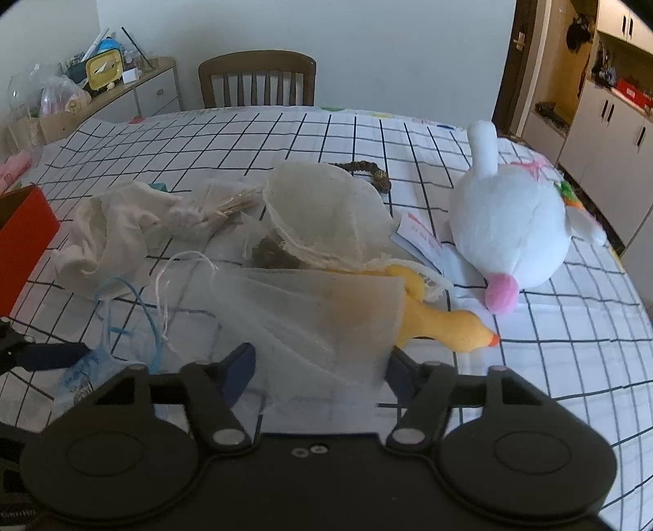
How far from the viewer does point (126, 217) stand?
0.187 m

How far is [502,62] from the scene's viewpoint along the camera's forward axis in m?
0.790

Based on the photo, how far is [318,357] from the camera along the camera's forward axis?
5.51 inches

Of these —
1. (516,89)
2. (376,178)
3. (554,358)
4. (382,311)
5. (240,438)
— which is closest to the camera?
(240,438)

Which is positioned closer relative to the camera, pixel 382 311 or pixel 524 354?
pixel 382 311

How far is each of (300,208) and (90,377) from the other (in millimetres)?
185

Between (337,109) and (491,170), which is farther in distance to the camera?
(337,109)

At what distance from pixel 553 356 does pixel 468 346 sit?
0.276 feet

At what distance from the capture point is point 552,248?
16.8 cm

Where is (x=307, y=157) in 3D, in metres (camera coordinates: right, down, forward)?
(-0.015, -0.140, 0.333)

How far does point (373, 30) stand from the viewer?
0.786 meters

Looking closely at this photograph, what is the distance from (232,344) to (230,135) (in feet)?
1.041

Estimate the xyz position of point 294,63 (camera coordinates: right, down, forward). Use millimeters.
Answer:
(-84, -681, 789)

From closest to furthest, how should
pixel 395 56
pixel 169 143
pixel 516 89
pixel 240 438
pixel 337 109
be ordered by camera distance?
pixel 240 438, pixel 169 143, pixel 337 109, pixel 395 56, pixel 516 89

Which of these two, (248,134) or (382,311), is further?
(248,134)

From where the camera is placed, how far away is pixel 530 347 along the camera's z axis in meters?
0.179

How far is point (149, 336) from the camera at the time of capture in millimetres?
181

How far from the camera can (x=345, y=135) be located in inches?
14.74

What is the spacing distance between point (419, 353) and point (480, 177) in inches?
5.16

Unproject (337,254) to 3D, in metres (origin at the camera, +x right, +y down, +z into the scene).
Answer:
(0.010, -0.014, 0.185)

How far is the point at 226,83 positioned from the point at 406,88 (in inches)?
26.49

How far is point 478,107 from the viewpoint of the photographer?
962mm

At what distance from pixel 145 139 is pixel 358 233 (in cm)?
41.2
